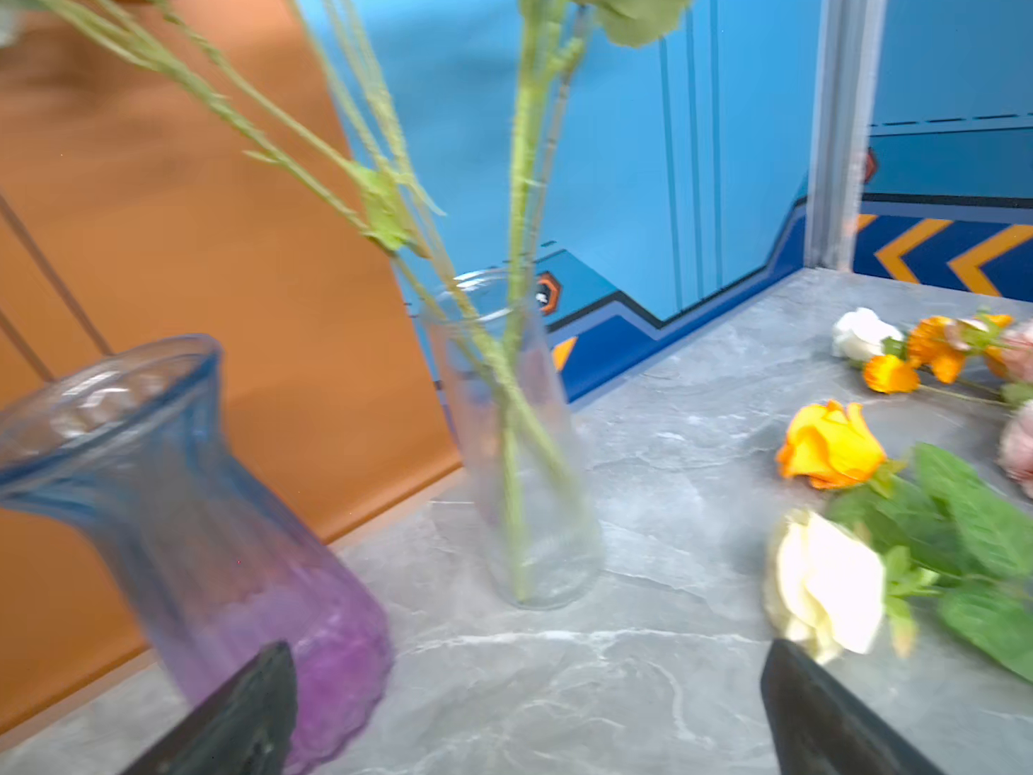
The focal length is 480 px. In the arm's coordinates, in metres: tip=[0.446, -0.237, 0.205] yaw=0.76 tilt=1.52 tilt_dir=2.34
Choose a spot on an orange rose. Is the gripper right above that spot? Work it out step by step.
Orange rose: pixel (833, 449)
Going straight down, the gripper lands: below the image
Error right in the image: about 0.187 m
Error up in the image: about 0.206 m
Image right, in the arm's axes = (cos(yaw), sin(yaw)) = (cos(0.76), sin(0.76)) = (0.725, 0.689)
Image up, in the arm's axes = (-sin(yaw), cos(yaw)) = (-0.689, 0.725)
Move = error right * image right + error up * image up = 0.187 * (0.725, 0.689) + 0.206 * (-0.689, 0.725) = (-0.006, 0.278) m
Goal = tip + move = (0.446, -0.237) + (-0.006, 0.278) = (0.440, 0.041) m
Distance to move = sqrt((-0.006)^2 + 0.278^2) = 0.278 m
Lined up (within 0.02 m)? 0.278 >= 0.02, so no
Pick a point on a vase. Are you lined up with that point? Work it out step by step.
Vase: pixel (106, 452)
Going straight down, the gripper lands: below the image
Error right in the image: about -0.150 m
Error up in the image: about 0.086 m
Image right, in the arm's axes = (cos(yaw), sin(yaw)) = (cos(0.76), sin(0.76)) = (0.725, 0.689)
Image up, in the arm's axes = (-sin(yaw), cos(yaw)) = (-0.689, 0.725)
Move = error right * image right + error up * image up = -0.150 * (0.725, 0.689) + 0.086 * (-0.689, 0.725) = (-0.168, -0.041) m
Goal = tip + move = (0.446, -0.237) + (-0.168, -0.041) = (0.278, -0.278) m
Distance to move = sqrt((-0.168)^2 + (-0.041)^2) = 0.173 m
Lined up (within 0.02 m)? 0.173 >= 0.02, so no
